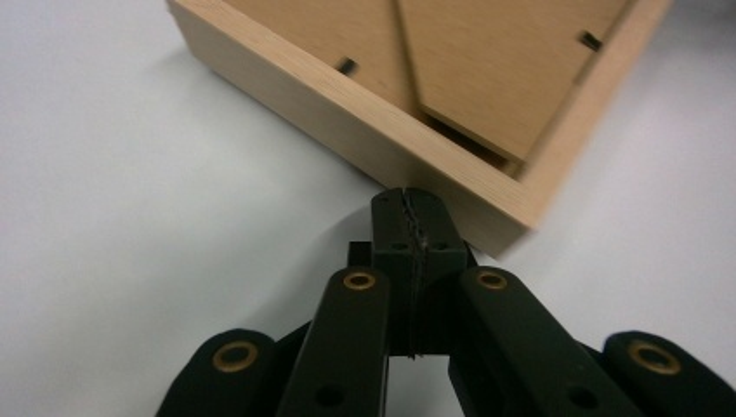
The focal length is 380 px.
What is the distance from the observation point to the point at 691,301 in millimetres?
109

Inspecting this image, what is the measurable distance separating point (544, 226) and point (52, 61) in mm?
179

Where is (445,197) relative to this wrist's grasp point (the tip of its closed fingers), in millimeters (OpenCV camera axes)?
(13, 2, -21)

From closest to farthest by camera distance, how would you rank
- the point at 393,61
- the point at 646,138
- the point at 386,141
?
the point at 386,141 → the point at 393,61 → the point at 646,138

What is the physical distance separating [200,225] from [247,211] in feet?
0.046

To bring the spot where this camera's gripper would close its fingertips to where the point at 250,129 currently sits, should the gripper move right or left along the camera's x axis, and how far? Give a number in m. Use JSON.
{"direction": "left", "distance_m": 0.044}

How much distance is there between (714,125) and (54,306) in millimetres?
221

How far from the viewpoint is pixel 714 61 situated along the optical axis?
151mm

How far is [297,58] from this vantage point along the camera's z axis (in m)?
0.090

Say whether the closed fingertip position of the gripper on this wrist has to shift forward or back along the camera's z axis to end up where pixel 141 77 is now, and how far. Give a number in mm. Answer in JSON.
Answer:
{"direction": "forward", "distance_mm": 26}

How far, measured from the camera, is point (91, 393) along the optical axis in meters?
0.092

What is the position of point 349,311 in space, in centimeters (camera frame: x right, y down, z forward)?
(-0.3, 1.7, 6.1)

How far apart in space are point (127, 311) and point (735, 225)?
185 millimetres

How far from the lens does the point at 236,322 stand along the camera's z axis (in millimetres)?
100

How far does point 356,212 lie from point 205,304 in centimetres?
5.0

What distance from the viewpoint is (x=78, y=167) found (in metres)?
0.118

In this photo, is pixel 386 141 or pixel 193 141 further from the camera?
pixel 193 141

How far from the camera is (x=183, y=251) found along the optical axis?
0.354 ft

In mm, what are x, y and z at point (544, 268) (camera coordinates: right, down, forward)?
(52, 18, 111)

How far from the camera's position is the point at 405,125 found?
3.28 inches

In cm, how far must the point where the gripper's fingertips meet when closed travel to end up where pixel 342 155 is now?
2.1

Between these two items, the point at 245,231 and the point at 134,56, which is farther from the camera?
the point at 134,56

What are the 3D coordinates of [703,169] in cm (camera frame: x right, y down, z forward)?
(11.6, -1.4, 12.9)

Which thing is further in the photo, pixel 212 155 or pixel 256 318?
pixel 212 155

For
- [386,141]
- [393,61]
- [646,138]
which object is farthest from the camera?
[646,138]

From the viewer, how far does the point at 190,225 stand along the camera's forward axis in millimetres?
111

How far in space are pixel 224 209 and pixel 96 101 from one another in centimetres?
6.4
